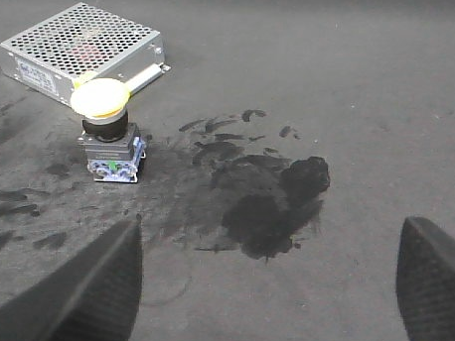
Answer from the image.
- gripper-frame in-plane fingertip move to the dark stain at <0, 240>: left 18.1 cm and down 11.9 cm
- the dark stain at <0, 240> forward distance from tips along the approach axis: 19.0 cm
